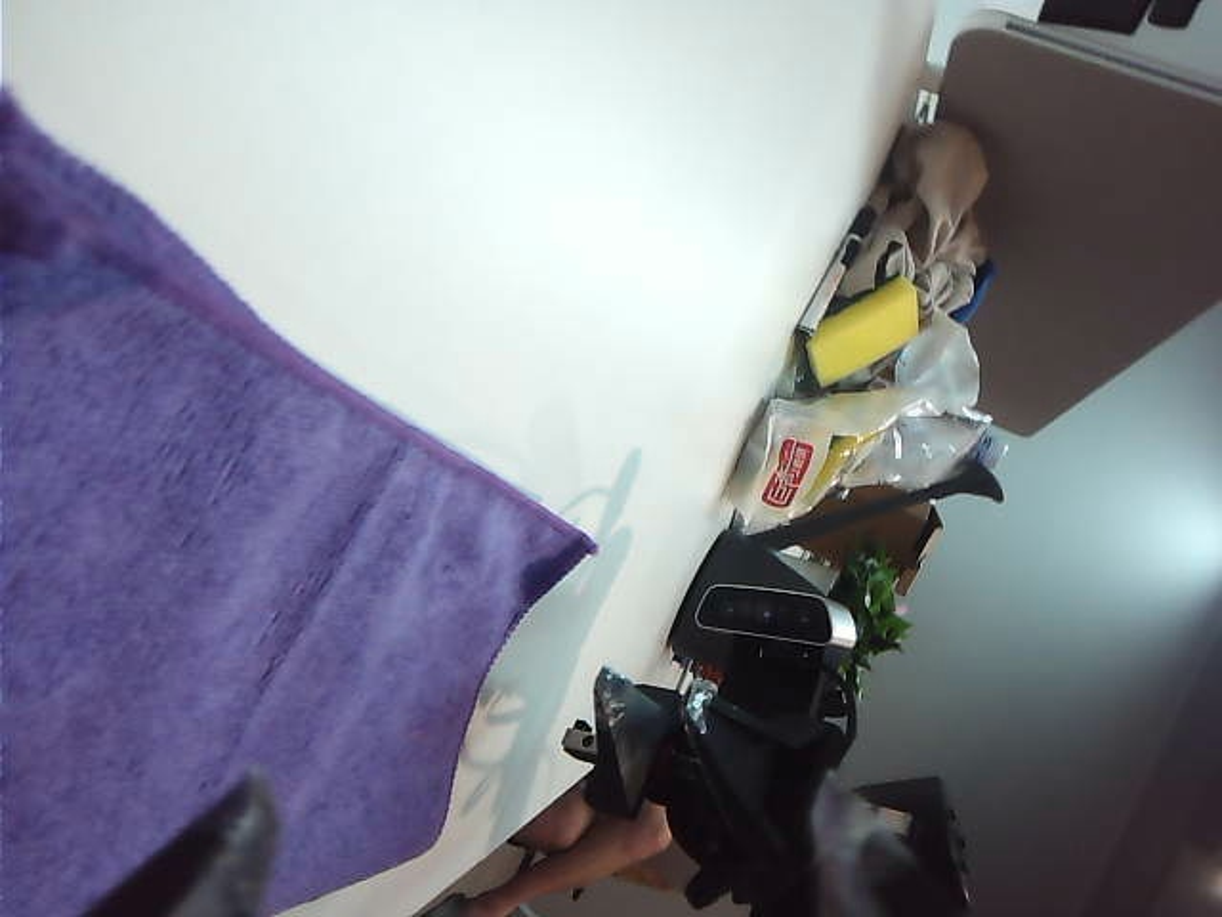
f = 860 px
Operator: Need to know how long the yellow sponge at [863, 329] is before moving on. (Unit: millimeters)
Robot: roughly 109 millimeters
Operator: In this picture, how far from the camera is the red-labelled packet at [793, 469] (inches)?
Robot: roughly 30.7 inches
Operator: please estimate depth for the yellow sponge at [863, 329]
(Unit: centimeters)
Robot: roughly 78.8 centimeters
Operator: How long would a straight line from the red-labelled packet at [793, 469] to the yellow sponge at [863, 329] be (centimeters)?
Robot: roughly 14.3 centimeters
